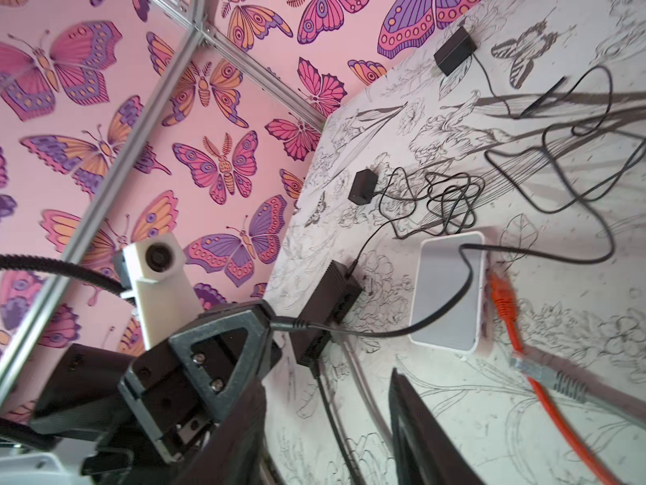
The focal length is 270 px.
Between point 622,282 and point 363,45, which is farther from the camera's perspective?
point 363,45

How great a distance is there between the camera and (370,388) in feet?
1.02

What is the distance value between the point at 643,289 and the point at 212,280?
71.4 cm

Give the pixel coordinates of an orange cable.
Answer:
(501, 298)

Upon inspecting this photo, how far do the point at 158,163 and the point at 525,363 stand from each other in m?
0.73

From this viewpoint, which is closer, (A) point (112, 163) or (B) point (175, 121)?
(A) point (112, 163)

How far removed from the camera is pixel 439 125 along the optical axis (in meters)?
0.38

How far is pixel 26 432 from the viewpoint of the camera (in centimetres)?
25.0

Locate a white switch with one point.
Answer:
(445, 289)

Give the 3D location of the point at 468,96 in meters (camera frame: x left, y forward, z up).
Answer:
(-0.194, 0.356, 0.181)

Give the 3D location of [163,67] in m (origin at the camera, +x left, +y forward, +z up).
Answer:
(0.378, 0.643, 0.388)

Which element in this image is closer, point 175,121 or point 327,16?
point 327,16

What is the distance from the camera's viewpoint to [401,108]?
47.8 centimetres

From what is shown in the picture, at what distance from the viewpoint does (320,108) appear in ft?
2.63

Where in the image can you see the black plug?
(302, 325)

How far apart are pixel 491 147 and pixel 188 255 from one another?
0.65 metres

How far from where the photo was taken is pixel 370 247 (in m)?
0.41

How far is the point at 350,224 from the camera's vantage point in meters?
0.48

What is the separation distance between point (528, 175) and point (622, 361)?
0.15m

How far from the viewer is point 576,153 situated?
227mm
